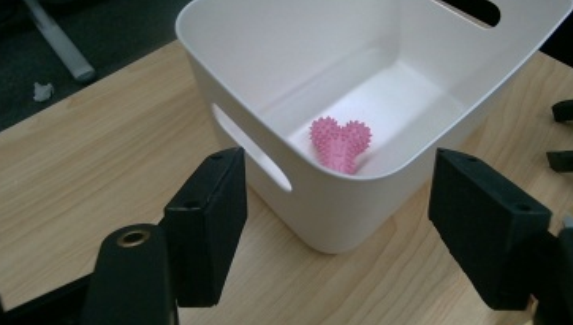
Q: Is the pink spiky heart-shaped toy at 341,143 less than 20 centimetres out from the lens? Return JSON.
A: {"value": false}
Q: Based on this photo, what's the distance between the surface at 81,51 and the pink spiky heart-shaped toy at 341,143, in cm? No need to be exact. Return JSON.
A: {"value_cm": 143}
Q: the camera and the surface at 95,16 less than 70 centimetres apart? Return JSON.
A: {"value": false}
